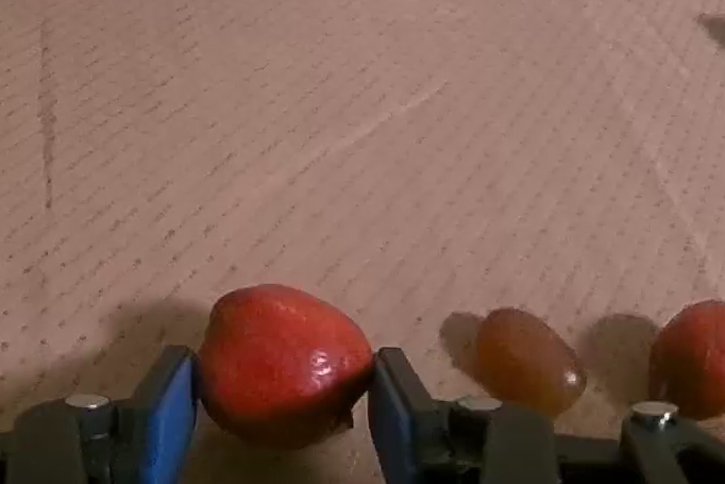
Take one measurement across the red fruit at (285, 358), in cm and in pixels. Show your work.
Actual size: about 2.9 cm
Edge pixels: (257, 444), (307, 294)
Size in the image = sqrt((307 - 257)^2 + (444 - 294)^2) = 158 px
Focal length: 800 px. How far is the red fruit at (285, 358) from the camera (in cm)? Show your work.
Distance from the camera = focal length * actual size / size in the image = 800 * 2.9 / 158 = 14.7 cm
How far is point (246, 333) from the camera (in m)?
0.140
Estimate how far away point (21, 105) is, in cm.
25.5
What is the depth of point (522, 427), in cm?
9.6
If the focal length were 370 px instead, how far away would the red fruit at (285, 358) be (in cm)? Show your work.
Distance from the camera = focal length * actual size / size in the image = 370 * 2.9 / 158 = 6.8 cm
